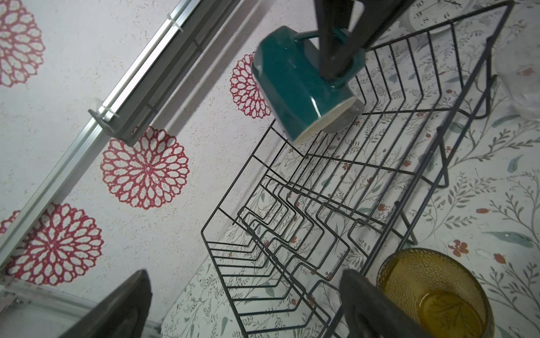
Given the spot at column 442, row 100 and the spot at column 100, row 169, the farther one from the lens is the spot at column 100, row 169.
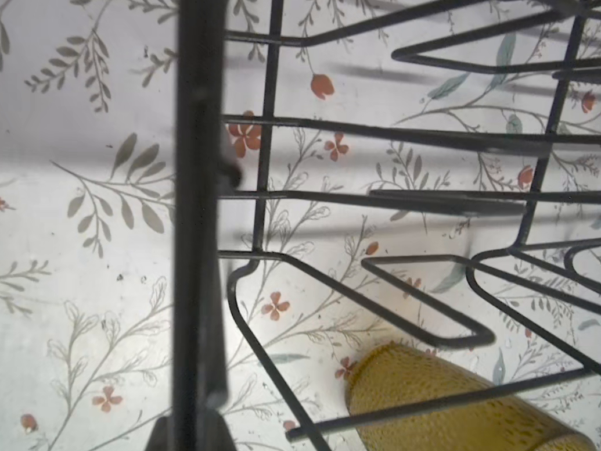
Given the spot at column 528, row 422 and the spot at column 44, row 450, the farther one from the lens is the spot at column 528, row 422.
